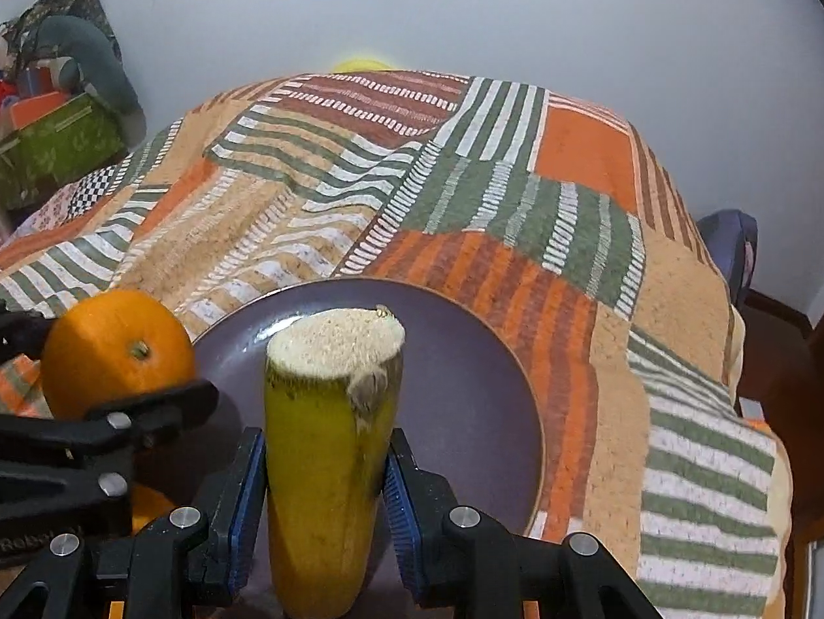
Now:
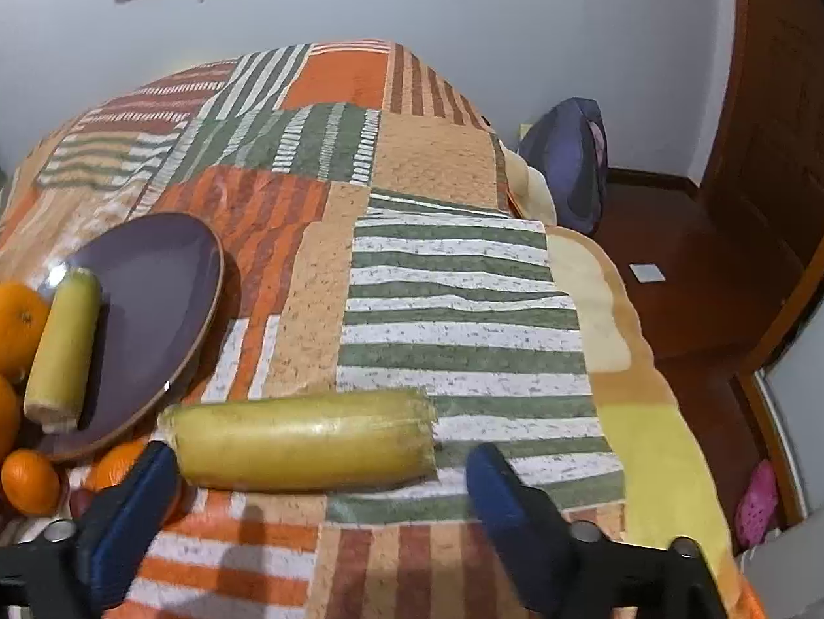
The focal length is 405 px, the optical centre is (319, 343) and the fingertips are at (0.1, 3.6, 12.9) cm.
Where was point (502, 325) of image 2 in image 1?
[740, 572]
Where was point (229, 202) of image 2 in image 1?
[492, 290]
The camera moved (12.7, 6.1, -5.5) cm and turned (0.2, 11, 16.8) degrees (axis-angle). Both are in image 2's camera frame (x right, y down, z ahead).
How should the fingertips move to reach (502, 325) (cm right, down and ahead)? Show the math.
Match in image 1: (740, 572)
Lens distortion: too large to triangulate
Depth by eye ≈ 19.0 cm
Right of the camera ≈ 9.3 cm
Down from the camera ≈ -0.9 cm
Offset = (right, down, depth) − fingertips = (9.3, -0.9, 19.0) − (0.1, 3.6, 12.9) = (9.2, -4.5, 6.1) cm
Is that point where the fingertips would close? no
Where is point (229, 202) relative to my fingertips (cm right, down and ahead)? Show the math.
Match in image 1: (492, 290)
Lens distortion: too large to triangulate
Depth by eye ≈ 32.2 cm
Right of the camera ≈ -7.6 cm
Down from the camera ≈ -12.0 cm
Offset = (right, down, depth) − fingertips = (-7.6, -12.0, 32.2) − (0.1, 3.6, 12.9) = (-7.7, -15.6, 19.3) cm
Is that point where the fingertips would close? no
